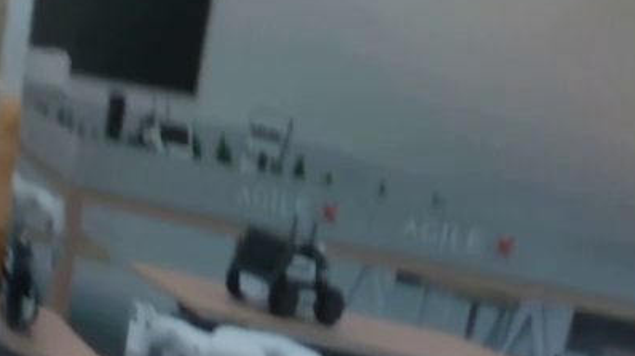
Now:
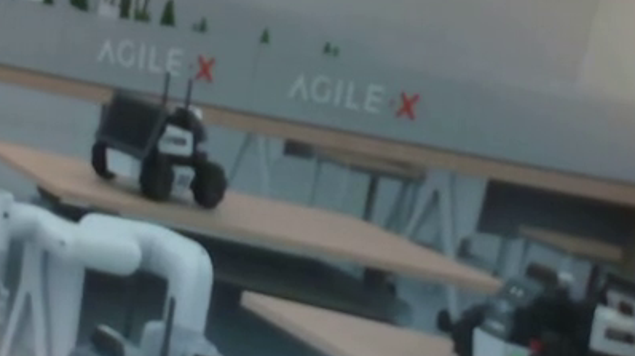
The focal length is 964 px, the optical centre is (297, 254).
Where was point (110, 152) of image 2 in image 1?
[243, 276]
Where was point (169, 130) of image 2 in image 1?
[296, 259]
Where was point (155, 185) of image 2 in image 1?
[281, 305]
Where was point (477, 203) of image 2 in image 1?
[566, 327]
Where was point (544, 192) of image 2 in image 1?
[624, 320]
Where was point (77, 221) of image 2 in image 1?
[211, 332]
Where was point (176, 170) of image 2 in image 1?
[300, 292]
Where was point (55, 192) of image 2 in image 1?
[192, 307]
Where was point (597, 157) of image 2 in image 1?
out of view
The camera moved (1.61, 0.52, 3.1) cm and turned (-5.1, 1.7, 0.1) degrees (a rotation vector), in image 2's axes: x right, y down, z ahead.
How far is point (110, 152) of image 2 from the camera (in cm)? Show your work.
In image 1: (243, 276)
Lens distortion: small
Corrected for the turn = (243, 276) rotated by (5.1, -1.7, -0.1) degrees = (214, 190)
Shift in x = 214 - 110 = 104 px
Pixels from centre = 214 - 297 = -83 px
Depth = (focal length * move right - pixels from centre * move ahead) / shift = (964 * 1.61 - (-83) * 3.1) / 104 = (1552.04 - (-257.3)) / 104 = 1809.34 / 104 = 17.4 cm
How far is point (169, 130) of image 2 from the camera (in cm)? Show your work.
In image 1: (296, 259)
Lens distortion: small
Corrected for the turn = (296, 259) rotated by (5.1, -1.7, -0.1) degrees = (267, 173)
Shift in x = 267 - 169 = 98 px
Pixels from centre = 267 - 297 = -30 px
Depth = (focal length * move right - pixels from centre * move ahead) / shift = (964 * 1.61 - (-30) * 3.1) / 98 = (1552.04 - (-93)) / 98 = 1645.04 / 98 = 16.8 cm
